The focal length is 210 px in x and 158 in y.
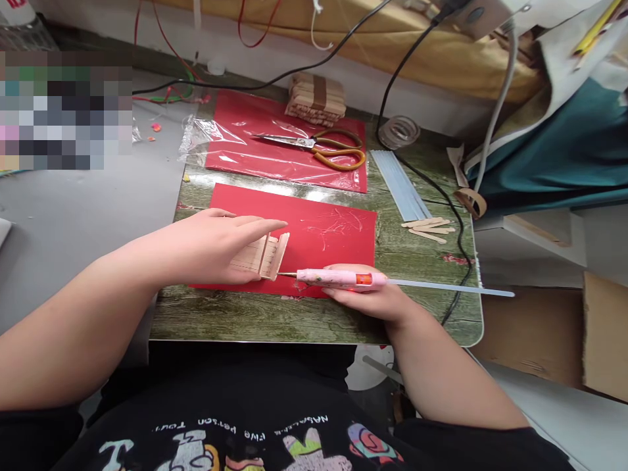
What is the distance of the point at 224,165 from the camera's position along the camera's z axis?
0.306 metres

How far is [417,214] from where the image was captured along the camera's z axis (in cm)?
47.4

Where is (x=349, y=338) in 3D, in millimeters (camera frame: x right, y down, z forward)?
(51, 213, 344)

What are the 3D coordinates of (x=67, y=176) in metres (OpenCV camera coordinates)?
(-0.321, -0.105, 0.203)

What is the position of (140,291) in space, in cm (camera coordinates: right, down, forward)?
(-15.4, 6.7, 15.2)

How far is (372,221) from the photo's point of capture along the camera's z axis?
1.379 feet

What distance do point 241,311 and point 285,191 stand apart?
259 millimetres

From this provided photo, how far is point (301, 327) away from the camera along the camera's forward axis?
312 millimetres

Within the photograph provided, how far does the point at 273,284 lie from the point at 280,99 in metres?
0.448

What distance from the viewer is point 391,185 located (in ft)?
1.517

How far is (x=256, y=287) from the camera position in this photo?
292mm

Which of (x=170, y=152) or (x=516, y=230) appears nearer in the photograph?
(x=170, y=152)

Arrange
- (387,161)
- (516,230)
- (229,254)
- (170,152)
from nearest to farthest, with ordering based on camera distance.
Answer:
(229,254)
(170,152)
(387,161)
(516,230)

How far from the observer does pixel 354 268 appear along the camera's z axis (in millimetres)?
309

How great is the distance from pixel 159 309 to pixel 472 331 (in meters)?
0.552

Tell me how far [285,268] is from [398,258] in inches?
8.60

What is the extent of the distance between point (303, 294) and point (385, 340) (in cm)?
17.7

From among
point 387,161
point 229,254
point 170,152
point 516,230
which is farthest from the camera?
point 516,230

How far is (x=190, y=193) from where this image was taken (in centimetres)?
27.7

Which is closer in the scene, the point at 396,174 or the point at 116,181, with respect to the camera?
the point at 116,181

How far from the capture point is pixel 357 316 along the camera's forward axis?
1.183 feet

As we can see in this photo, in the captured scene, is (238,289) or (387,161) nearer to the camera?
(238,289)

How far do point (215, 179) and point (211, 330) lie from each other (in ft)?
0.958
